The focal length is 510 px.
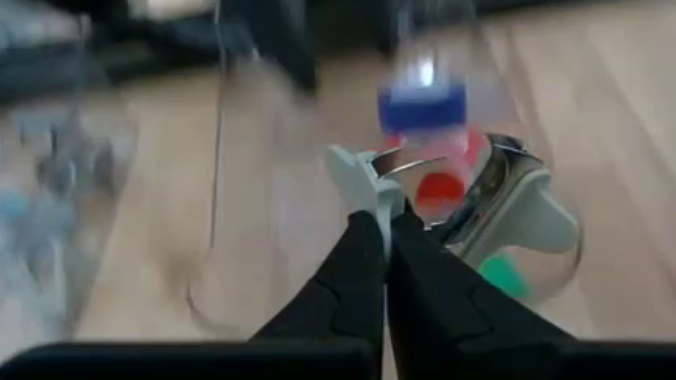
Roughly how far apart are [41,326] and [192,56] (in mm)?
245

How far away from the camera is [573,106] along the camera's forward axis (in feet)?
1.202

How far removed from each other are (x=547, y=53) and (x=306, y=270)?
0.846 ft

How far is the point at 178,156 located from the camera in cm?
40.7

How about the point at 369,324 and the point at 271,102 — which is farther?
the point at 271,102

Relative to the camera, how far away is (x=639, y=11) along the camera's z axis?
1.335ft

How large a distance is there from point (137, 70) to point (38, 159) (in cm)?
11.4

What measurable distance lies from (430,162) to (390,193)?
0.170m

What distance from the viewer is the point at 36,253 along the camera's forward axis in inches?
13.78

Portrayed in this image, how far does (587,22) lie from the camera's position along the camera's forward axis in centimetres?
40.9

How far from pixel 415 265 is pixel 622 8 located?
0.433 m

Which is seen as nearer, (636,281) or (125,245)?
(636,281)

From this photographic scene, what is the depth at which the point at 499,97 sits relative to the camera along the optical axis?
38.3 cm

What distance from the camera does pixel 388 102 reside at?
1.104 ft

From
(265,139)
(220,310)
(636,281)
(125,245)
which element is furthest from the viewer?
(265,139)

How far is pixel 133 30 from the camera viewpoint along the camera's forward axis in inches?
16.34

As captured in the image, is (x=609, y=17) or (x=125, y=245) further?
(x=609, y=17)

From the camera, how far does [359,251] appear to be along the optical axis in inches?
3.39

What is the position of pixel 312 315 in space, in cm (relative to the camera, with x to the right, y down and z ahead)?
(-0.3, 1.6, 6.5)

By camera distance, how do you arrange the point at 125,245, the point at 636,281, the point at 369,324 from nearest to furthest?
the point at 369,324
the point at 636,281
the point at 125,245

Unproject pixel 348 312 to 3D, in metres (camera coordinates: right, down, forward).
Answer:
(0.001, 0.016, 0.066)

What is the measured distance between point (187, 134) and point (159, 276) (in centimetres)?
12.6

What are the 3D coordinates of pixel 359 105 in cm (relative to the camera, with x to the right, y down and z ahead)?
(1.7, -6.9, 40.4)
